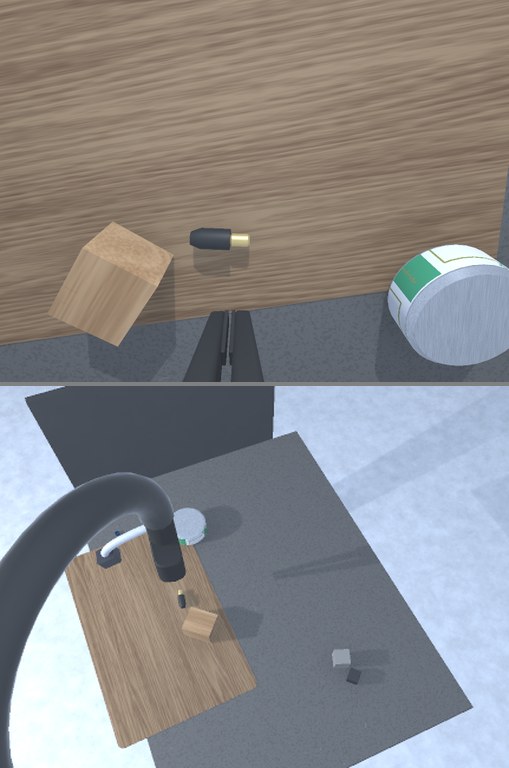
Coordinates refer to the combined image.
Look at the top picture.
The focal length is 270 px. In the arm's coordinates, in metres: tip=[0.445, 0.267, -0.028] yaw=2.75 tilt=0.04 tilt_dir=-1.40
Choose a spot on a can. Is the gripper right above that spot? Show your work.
Can: at (453, 304)
Going straight down, the gripper lands at: (237, 241)
Offset right in the picture ≈ 0.142 m
Offset up in the picture ≈ -0.037 m
Picture right, in the arm's axes = (cos(yaw), sin(yaw)) = (cos(2.75), sin(2.75)) = (-0.924, 0.382)
Picture up, in the arm's axes = (-sin(yaw), cos(yaw)) = (-0.382, -0.924)
Move = offset right × picture right + offset up × picture up = 0.142 × (-0.924, 0.382) + (-0.037) × (-0.382, -0.924) = (-0.117, 0.088) m
New position = tip + move = (0.445, 0.267) + (-0.117, 0.088) = (0.328, 0.355) m
Length of the move = √((-0.117)² + 0.088²) = 0.146 m
Lined up (within 0.02 m)? 0.146 ≥ 0.02, so no
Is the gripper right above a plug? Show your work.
Plug: at (217, 239)
Going straight down, the gripper lands at: (237, 241)
Offset right in the picture ≈ -0.014 m
Offset up in the picture ≈ 0.004 m
Picture right, in the arm's axes = (cos(yaw), sin(yaw)) = (cos(2.75), sin(2.75)) = (-0.924, 0.382)
Picture up, in the arm's axes = (-sin(yaw), cos(yaw)) = (-0.382, -0.924)
Move = offset right × picture right + offset up × picture up = -0.014 × (-0.924, 0.382) + 0.004 × (-0.382, -0.924) = (0.011, -0.009) m
New position = tip + move = (0.445, 0.267) + (0.011, -0.009) = (0.456, 0.258) m
Length of the move = √(0.011² + (-0.009)²) = 0.014 m
Lined up (within 0.02 m)? 0.014 < 0.02, so yes
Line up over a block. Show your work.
Block: at (111, 283)
Going straight down, the gripper lands at: (237, 241)
Offset right in the picture ≈ -0.078 m
Offset up in the picture ≈ -0.013 m
Picture right, in the arm's axes = (cos(yaw), sin(yaw)) = (cos(2.75), sin(2.75)) = (-0.924, 0.382)
Picture up, in the arm's axes = (-sin(yaw), cos(yaw)) = (-0.382, -0.924)
Move = offset right × picture right + offset up × picture up = -0.078 × (-0.924, 0.382) + (-0.013) × (-0.382, -0.924) = (0.077, -0.018) m
New position = tip + move = (0.445, 0.267) + (0.077, -0.018) = (0.522, 0.249) m
Length of the move = √(0.077² + (-0.018)²) = 0.079 m
Lined up before the move (within 0.02 m)? 0.079 ≥ 0.02, so no
